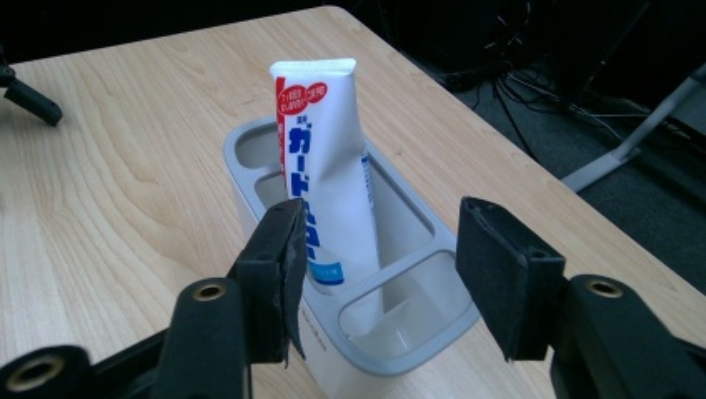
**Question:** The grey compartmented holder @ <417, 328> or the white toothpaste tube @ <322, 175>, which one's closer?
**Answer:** white toothpaste tube

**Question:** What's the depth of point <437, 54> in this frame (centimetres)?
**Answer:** 170.7

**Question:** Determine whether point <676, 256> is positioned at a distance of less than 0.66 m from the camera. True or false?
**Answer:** false

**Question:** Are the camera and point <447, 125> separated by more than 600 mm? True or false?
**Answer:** false

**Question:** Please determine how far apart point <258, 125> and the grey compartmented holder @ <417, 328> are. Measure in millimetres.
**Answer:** 153

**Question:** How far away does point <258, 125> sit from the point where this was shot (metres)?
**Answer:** 0.204

